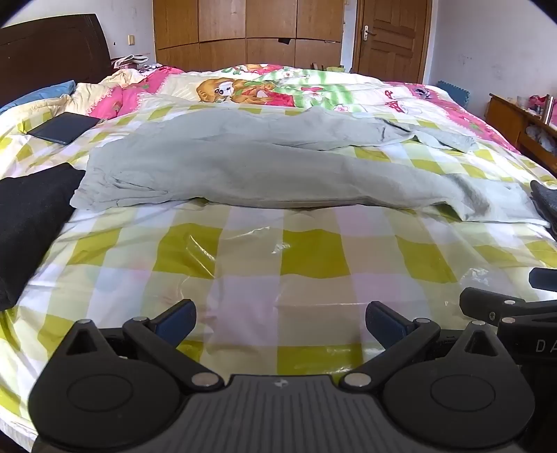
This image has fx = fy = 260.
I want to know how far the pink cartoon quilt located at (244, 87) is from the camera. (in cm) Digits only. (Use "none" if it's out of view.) 69.3
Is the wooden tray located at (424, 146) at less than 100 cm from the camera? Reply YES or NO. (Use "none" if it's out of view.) none
